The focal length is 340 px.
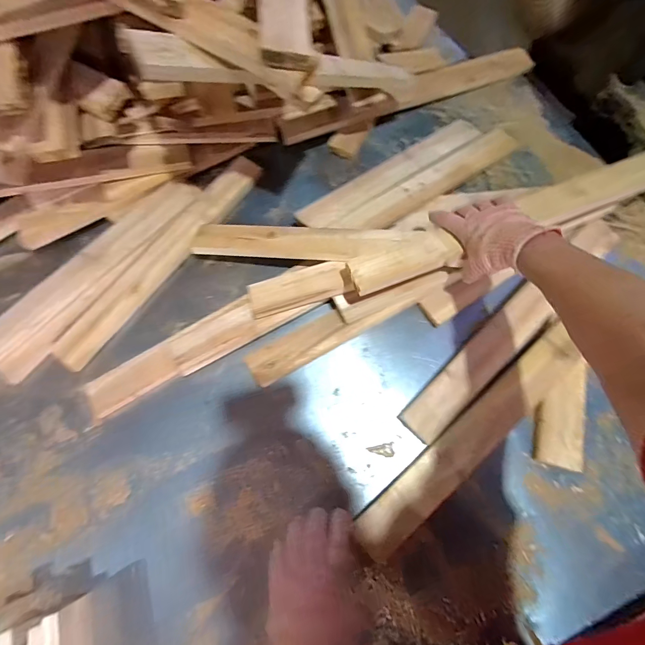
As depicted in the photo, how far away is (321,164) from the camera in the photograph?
0.731 m

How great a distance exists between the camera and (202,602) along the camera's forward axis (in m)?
0.473

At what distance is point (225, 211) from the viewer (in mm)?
672

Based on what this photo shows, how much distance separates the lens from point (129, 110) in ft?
2.075

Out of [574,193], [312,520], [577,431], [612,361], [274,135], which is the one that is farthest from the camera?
[274,135]

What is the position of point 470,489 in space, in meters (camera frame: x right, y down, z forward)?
(0.224, 0.251, 0.512)

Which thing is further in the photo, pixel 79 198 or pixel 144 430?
pixel 79 198

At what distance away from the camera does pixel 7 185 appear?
0.600m

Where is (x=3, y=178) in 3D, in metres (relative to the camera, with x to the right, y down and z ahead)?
(-0.549, -0.249, 0.585)

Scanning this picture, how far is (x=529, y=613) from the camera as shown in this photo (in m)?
0.465

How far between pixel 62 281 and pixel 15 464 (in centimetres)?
30.7

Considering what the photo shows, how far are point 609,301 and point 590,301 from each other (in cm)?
1.5

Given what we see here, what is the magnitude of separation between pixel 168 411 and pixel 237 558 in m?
0.243

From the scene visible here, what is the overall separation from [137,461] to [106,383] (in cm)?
13.6

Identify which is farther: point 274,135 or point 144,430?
point 274,135

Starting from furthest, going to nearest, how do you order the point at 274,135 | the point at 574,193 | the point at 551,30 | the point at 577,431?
the point at 551,30 → the point at 274,135 → the point at 574,193 → the point at 577,431

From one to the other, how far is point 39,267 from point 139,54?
49.9cm

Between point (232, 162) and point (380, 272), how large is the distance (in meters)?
0.444

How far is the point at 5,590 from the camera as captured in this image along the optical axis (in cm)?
48.1

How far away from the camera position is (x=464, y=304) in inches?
23.69

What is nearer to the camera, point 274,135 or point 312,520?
point 312,520

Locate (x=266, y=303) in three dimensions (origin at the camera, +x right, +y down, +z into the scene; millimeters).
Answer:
(-92, -31, 562)

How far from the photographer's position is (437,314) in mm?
589
